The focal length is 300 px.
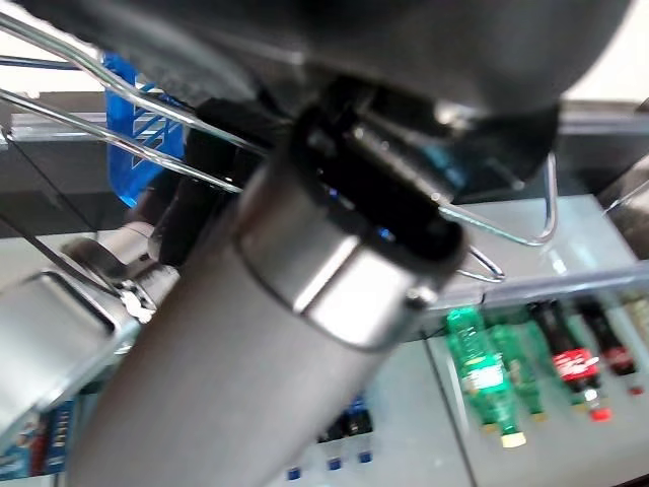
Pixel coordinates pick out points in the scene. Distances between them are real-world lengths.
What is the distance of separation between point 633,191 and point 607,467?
3.263ft

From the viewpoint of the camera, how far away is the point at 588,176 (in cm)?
99.3

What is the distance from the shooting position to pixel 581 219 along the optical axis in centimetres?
104.1

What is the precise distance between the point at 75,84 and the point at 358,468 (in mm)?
1001

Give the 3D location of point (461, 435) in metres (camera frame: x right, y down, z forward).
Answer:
(0.313, 0.413, 0.702)

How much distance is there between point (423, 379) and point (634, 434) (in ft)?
1.75

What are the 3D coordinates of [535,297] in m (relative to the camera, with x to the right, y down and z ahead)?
(0.408, 0.078, 0.592)

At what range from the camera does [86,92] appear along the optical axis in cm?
63.8

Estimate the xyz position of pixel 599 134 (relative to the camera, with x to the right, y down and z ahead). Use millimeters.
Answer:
(748, -337, 821)

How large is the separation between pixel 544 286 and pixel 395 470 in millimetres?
490

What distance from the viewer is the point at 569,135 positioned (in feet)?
2.65

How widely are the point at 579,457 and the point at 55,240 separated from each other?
1.40 m

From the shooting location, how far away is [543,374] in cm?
77.9

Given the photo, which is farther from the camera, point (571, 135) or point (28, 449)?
point (571, 135)

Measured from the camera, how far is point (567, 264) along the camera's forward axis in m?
0.94

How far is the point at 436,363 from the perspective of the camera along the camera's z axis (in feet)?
2.55

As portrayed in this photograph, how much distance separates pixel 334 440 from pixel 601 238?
106.9 centimetres

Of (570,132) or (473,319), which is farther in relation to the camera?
(570,132)

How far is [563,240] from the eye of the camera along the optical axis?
98.7cm

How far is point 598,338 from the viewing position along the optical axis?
2.694 feet

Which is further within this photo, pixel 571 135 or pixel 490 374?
pixel 571 135
